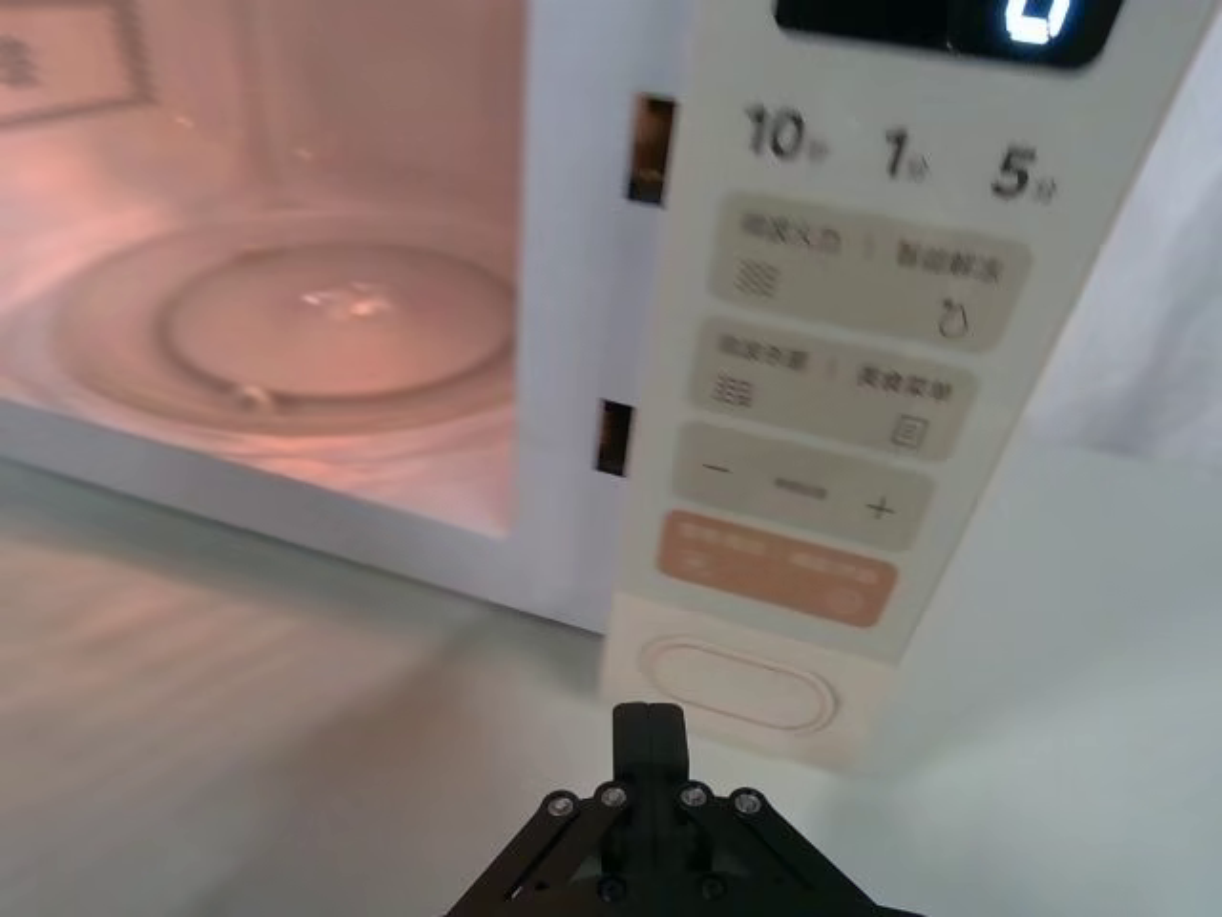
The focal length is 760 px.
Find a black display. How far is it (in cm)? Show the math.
Pixel: (1041, 33)
Opposite edges: (831, 34), (1108, 34)
Size in the image = 1108 - 831 = 277 px
Real size ≈ 4.2 cm
Depth = focal length * real size / size in the image = 760 * 4.2 / 277 = 11.5 cm
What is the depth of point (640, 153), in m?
0.157
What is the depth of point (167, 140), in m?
0.413
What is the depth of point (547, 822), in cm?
13.3
